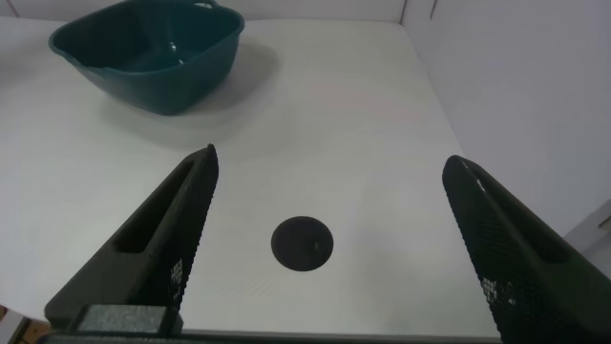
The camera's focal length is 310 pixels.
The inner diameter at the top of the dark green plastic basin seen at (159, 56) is 8.2 in.
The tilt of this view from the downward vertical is 43°.
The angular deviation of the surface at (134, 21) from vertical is 13°.
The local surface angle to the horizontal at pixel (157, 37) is 74°.
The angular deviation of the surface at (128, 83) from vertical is 23°.
